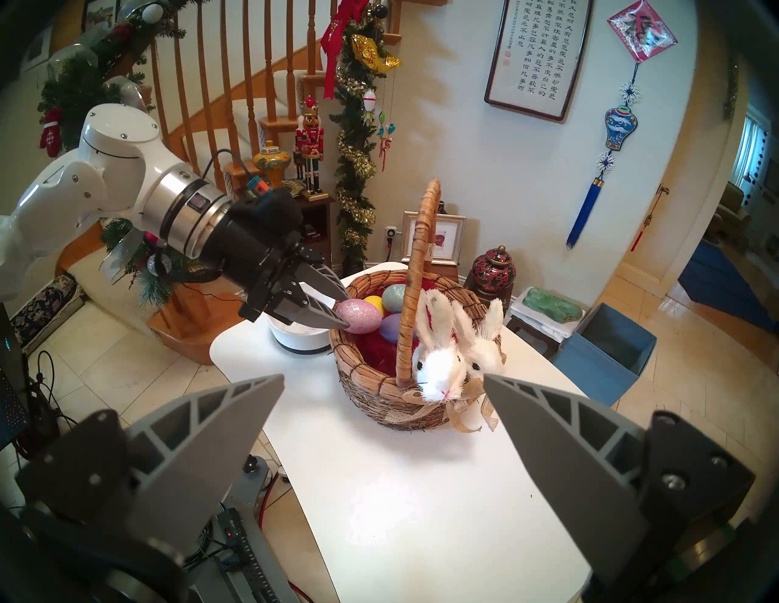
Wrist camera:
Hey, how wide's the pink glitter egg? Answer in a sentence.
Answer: The width across the pink glitter egg works out to 4.1 centimeters.
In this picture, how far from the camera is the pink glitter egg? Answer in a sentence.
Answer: The estimated depth of the pink glitter egg from the camera is 34.1 centimeters.
